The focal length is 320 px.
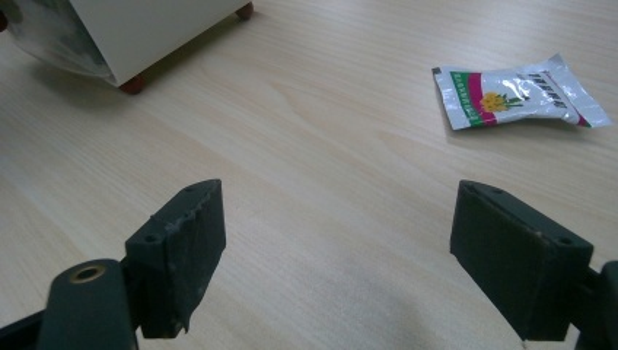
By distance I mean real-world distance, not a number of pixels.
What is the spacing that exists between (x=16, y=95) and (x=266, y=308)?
0.242m

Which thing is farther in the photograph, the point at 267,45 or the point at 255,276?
the point at 267,45

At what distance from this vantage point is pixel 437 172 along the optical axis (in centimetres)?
17.0

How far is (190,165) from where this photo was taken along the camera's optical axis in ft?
0.590

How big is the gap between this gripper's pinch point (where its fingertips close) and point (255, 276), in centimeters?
5.7

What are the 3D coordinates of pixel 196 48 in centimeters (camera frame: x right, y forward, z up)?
(-9.1, 25.6, 10.2)

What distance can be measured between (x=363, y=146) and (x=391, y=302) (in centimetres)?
8.8

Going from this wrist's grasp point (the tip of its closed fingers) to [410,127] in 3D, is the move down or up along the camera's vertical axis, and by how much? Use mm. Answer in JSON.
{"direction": "up", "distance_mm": 35}

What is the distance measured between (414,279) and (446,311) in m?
0.017

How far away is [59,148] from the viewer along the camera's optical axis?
7.56 inches

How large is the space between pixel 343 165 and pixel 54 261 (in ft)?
0.484

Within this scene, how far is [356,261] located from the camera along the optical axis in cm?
14.2

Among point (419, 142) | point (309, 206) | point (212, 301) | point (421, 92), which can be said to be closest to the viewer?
point (212, 301)

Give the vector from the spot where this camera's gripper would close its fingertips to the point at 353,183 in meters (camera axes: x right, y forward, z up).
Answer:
(0.015, 0.056, 0.002)

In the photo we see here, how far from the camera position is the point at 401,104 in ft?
0.675

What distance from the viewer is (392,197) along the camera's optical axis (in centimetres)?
16.2

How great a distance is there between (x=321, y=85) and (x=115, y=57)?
0.422 feet

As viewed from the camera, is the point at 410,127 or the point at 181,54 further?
the point at 181,54

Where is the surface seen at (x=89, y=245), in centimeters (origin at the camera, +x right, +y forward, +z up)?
(-10.5, 15.1, -3.4)

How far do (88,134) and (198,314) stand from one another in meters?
0.142

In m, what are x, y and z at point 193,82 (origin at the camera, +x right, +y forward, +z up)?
(-0.083, 0.228, 0.067)

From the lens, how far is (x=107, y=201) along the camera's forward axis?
0.166 metres

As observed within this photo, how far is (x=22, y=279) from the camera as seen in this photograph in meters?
0.142

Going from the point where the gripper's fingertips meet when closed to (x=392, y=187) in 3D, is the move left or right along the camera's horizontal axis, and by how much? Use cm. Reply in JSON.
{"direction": "right", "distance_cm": 3.5}

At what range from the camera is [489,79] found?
20.2cm

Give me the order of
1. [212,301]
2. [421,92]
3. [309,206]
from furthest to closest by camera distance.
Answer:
[421,92]
[309,206]
[212,301]
